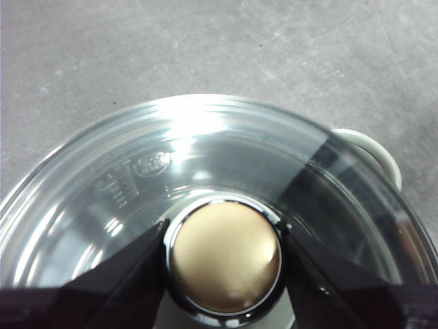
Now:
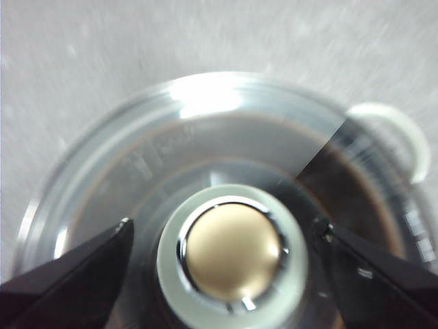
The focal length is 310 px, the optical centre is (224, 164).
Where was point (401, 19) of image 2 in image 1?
[359, 69]
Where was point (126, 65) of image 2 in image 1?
[101, 104]
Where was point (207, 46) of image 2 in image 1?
[183, 89]
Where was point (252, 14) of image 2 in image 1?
[225, 62]
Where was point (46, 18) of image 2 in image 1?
[20, 60]
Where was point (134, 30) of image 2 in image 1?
[111, 73]
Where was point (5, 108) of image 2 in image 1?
out of view
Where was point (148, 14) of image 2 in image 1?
[126, 59]
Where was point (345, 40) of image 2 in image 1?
[312, 86]
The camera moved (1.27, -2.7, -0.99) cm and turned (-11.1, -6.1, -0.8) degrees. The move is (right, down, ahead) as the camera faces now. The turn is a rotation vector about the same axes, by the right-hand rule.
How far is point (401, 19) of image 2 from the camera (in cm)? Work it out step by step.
Match in image 1: (359, 69)
Lens distortion: small
With the camera's turn undone = (359, 69) rotated by (11.1, 6.1, 0.8) degrees = (417, -7)
Disparity in y = -7 − 19 = -26 px
Pixels from centre = -7 − 164 = -171 px
Depth = (focal length × move down − pixels from centre × move ahead) / disparity = (310 × (-2.7) − (-171) × (-0.99)) / (-26) = (-837 − 169.29) / (-26) = -1006.29 / (-26) = 38.7 cm
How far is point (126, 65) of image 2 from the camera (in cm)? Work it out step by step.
Match in image 1: (101, 104)
Lens distortion: small
With the camera's turn undone = (101, 104) rotated by (11.1, 6.1, 0.8) degrees = (133, 40)
Disparity in y = 40 − 65 = -25 px
Pixels from centre = 40 − 164 = -124 px
Depth = (focal length × move down − pixels from centre × move ahead) / disparity = (310 × (-2.7) − (-124) × (-0.99)) / (-25) = (-837 − 122.76) / (-25) = -959.76 / (-25) = 38.4 cm
